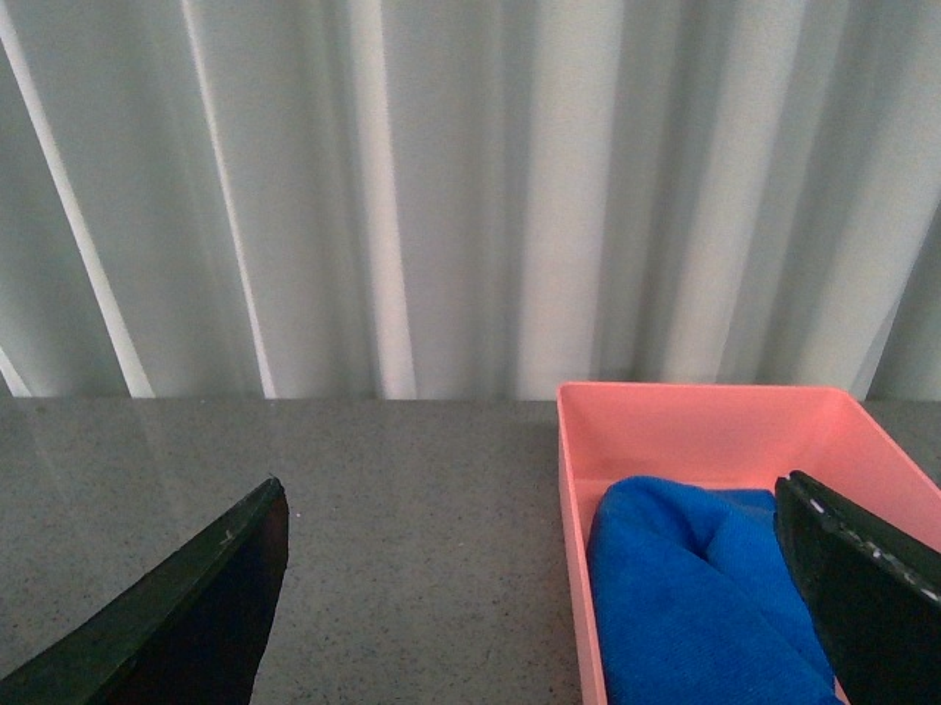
Find the gripper displacement, left-right and up-down in the camera view, that aligns it with the blue towel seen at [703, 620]. Report lengths in metres.
Translate 0.135 meters right and 0.249 meters down.
Would moving the gripper 0.22 meters in its pointing direction leave it still before the blue towel? Return a boolean.
false
